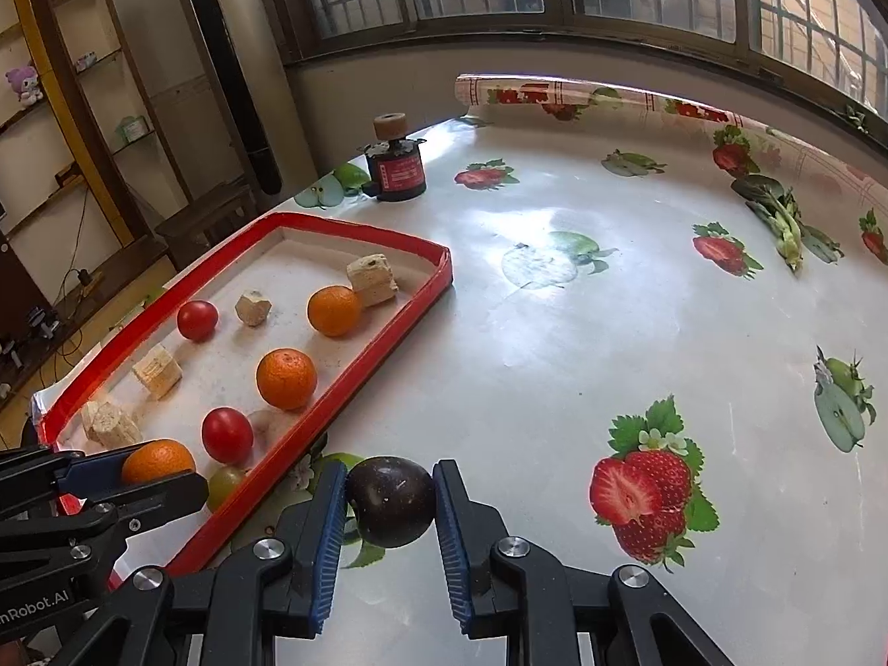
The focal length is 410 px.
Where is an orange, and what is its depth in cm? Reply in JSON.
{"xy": [285, 375], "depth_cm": 22.1}
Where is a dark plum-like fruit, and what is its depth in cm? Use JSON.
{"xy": [388, 491], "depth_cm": 10.8}
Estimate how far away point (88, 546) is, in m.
0.087
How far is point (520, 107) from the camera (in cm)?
48.3
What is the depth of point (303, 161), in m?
1.882
